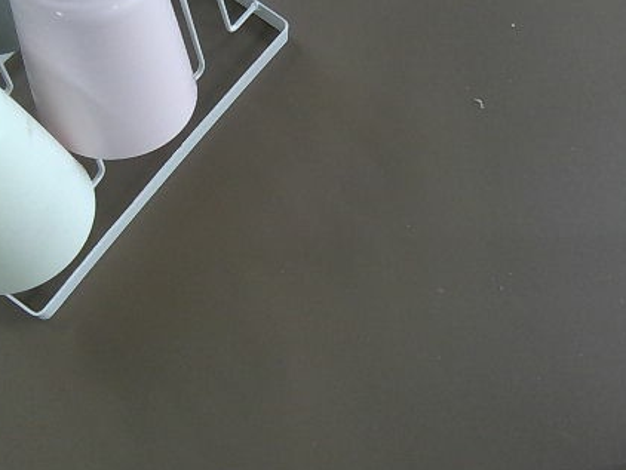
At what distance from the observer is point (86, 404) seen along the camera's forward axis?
1.218 feet

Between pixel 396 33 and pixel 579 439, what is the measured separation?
267 mm

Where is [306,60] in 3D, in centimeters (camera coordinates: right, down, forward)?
(-0.4, -11.2, 43.6)

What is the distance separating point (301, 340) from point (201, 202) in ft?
0.328

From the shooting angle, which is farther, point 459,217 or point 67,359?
point 459,217

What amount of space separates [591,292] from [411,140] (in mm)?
138

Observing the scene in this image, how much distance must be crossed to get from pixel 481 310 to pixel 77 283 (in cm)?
22.9

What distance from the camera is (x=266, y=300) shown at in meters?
0.392

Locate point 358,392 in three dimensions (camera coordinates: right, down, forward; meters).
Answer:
(0.025, 0.086, 0.381)

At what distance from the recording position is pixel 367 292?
1.302ft

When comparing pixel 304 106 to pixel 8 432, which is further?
pixel 304 106

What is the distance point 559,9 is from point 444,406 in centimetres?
27.3

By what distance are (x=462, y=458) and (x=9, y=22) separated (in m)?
0.316

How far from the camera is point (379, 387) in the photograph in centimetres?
38.3

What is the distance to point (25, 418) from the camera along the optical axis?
0.367 meters

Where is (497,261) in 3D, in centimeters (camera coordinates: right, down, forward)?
(10.8, 1.6, 40.7)

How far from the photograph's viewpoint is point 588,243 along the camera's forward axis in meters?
0.413

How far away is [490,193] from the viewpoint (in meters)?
0.418

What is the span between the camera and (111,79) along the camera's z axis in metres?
0.278

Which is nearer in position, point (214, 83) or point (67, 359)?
point (67, 359)

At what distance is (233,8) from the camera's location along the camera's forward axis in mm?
441
